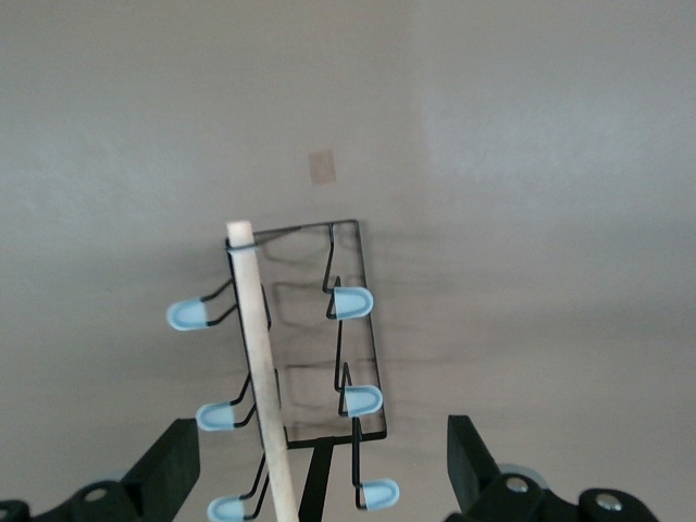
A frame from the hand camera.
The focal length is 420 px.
Say the depth of the point at (116, 368). Reply in plain English. The camera is separated from the point at (116, 368) by 17.5 inches.
Say the depth of the point at (20, 327). Reply in plain English. The camera is separated from the point at (20, 327) by 17.4 inches.
Say the depth of the point at (59, 495). Reply in plain English. The camera is separated from the point at (59, 495) by 18.5 inches.
Say the depth of the point at (468, 97). Reply in plain English. The camera is separated from the point at (468, 97) by 15.4 inches.
Say the depth of the point at (83, 427). Reply in plain English. The camera is separated from the point at (83, 427) by 18.0 inches.
Say the depth of the point at (133, 209). Reply in plain English. The camera is separated from the point at (133, 209) by 16.5 inches.
How far is the point at (34, 285) from where the picture was taken? Reply in plain English. Seen from the camera, the point at (34, 285) lies at a depth of 17.1 inches.
